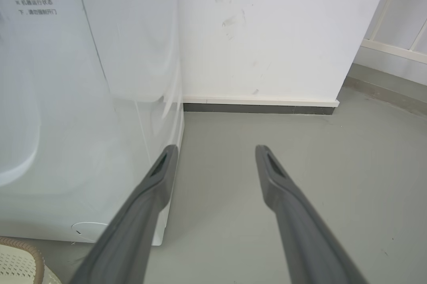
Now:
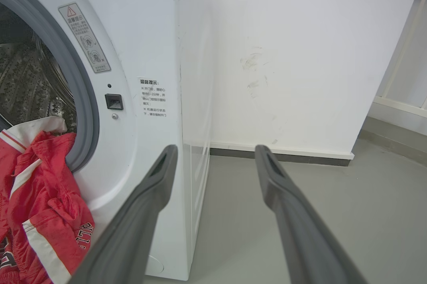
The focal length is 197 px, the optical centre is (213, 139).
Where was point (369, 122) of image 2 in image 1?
[355, 68]
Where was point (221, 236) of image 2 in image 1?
[199, 196]
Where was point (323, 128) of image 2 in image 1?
[309, 73]
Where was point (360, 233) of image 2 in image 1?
[344, 181]
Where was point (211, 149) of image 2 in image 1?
[185, 105]
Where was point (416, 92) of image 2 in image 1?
[405, 33]
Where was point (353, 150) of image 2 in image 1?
[338, 98]
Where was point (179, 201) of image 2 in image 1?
[123, 158]
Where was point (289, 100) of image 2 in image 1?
[270, 40]
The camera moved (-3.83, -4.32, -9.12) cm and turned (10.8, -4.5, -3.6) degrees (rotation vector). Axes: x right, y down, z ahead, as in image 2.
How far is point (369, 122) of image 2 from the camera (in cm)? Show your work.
Same point in image 1: (355, 68)
Lens distortion: small
With the camera's turn undone = (355, 68) rotated by (-10.8, 4.5, 3.6) degrees = (376, 114)
Parallax in y = 114 − 122 = -8 px, too small to triangulate
Estimated depth ≈ 128.1 cm
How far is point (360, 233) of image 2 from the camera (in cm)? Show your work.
Same point in image 1: (344, 181)
Lens distortion: too large to triangulate
Estimated depth ≈ 65.0 cm
